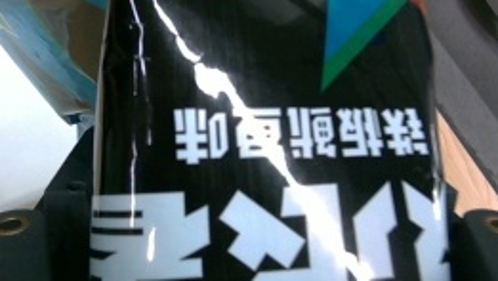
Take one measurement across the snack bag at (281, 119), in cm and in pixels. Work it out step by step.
Actual size ≈ 5.4 cm
Opposite edges: (98, 131), (431, 111)
Size in pixels = sqrt((431 - 98)^2 + (131 - 111)^2) = 334 px
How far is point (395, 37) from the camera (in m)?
0.068
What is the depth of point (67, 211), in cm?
8.0
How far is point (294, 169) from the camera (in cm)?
6.3
